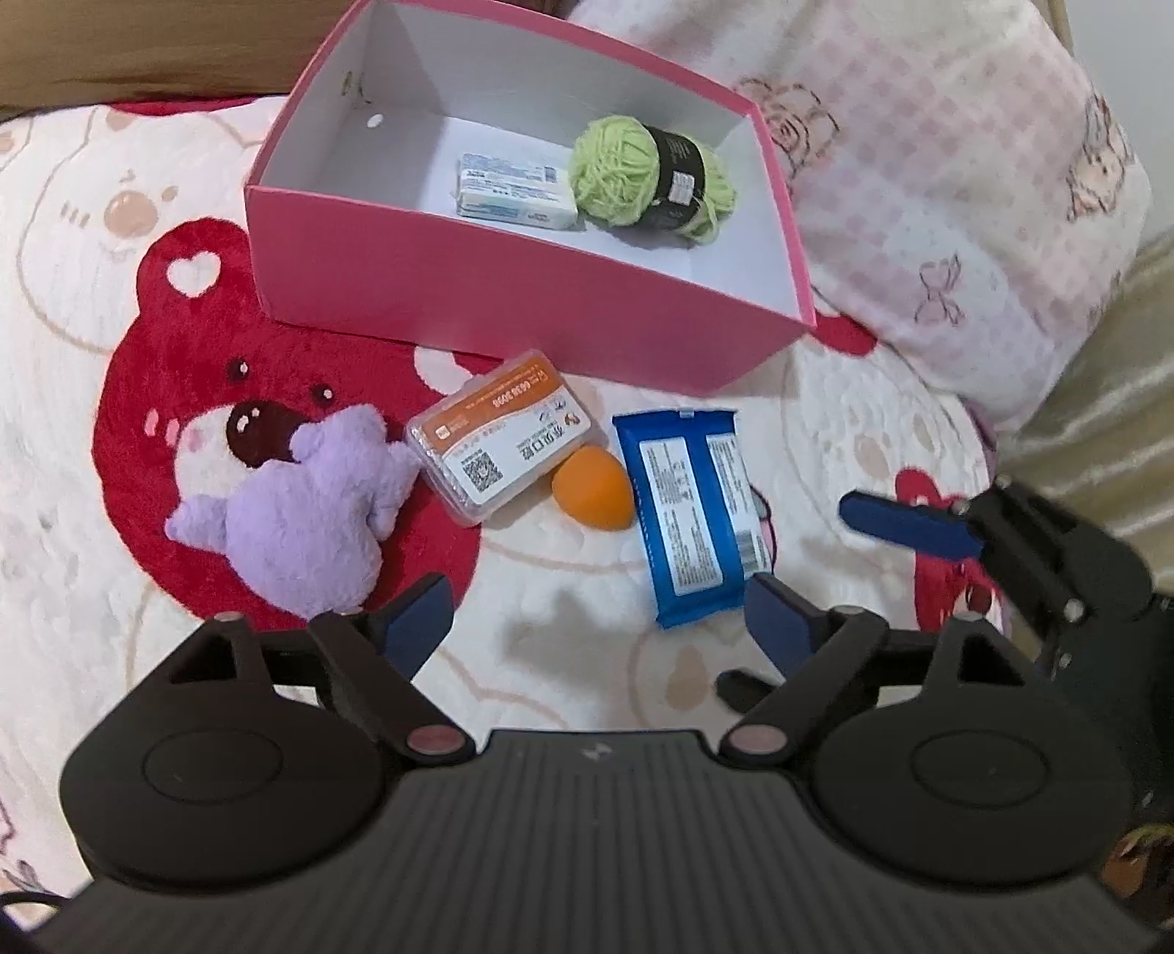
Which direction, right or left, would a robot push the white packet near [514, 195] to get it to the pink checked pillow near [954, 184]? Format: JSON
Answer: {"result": "right"}
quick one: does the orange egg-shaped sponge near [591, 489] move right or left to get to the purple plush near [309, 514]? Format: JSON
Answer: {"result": "left"}
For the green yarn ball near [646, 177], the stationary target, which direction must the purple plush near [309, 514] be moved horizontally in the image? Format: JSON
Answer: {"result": "right"}
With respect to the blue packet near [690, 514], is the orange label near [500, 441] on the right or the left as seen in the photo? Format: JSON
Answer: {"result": "left"}
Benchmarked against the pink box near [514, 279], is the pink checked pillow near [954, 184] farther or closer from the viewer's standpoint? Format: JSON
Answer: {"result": "farther"}
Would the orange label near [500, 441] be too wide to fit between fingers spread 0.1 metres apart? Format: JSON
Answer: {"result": false}
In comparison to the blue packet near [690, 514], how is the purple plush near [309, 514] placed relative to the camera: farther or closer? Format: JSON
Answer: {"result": "closer"}
